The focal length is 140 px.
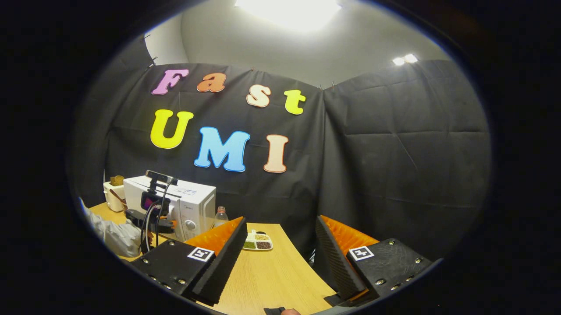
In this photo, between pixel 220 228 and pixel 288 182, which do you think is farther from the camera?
pixel 288 182

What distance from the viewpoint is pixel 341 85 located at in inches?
35.11

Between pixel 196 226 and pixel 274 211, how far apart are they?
665 millimetres

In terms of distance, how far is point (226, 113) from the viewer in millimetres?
921

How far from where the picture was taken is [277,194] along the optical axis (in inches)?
39.86

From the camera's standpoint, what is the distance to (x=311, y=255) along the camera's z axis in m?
1.067

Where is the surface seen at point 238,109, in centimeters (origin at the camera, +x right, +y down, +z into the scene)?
(-31.7, -43.9, 95.1)

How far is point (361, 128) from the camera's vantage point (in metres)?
0.695

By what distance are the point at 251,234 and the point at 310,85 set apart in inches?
56.73

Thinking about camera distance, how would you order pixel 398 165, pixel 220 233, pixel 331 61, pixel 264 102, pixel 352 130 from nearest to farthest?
pixel 220 233
pixel 398 165
pixel 352 130
pixel 264 102
pixel 331 61

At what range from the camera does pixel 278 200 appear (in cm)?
101.1

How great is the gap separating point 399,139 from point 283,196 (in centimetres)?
86.5

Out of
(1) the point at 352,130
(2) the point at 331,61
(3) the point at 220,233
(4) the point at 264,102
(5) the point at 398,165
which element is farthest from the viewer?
(2) the point at 331,61

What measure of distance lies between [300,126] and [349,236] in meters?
1.078

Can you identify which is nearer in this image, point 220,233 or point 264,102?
point 220,233

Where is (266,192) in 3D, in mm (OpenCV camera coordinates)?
(-102, 260, 995)

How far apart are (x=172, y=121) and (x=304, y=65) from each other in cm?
147.6

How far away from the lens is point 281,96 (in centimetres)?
106.4

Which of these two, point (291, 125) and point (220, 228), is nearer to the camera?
point (220, 228)

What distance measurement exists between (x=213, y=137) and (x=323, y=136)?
0.823m

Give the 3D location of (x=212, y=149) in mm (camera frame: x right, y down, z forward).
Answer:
(-472, -87, 888)

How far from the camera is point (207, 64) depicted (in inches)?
32.96

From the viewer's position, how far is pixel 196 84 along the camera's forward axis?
2.694 ft
